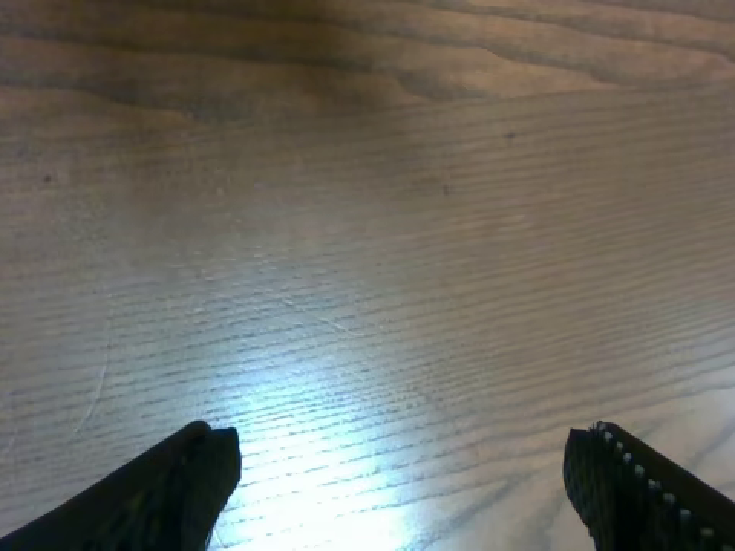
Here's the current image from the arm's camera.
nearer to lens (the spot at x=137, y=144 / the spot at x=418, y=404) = spot at x=137, y=144
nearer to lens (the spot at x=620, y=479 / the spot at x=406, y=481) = spot at x=620, y=479
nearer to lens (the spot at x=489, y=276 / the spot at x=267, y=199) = spot at x=267, y=199
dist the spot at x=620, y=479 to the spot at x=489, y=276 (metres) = 0.147
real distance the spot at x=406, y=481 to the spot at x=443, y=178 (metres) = 0.136
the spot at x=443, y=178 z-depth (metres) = 0.208
